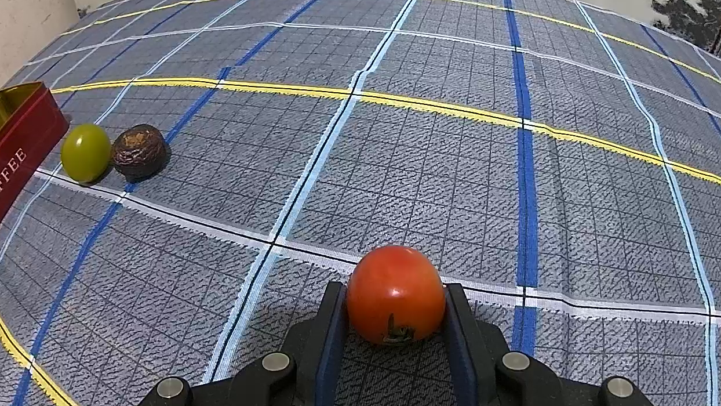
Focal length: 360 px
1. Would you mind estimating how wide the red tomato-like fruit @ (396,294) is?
3.0 centimeters
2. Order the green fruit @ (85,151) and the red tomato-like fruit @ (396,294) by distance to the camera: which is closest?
the red tomato-like fruit
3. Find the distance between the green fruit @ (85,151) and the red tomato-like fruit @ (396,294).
19.6 centimeters
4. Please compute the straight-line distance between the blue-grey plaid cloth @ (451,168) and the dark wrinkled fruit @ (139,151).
16.7 centimeters
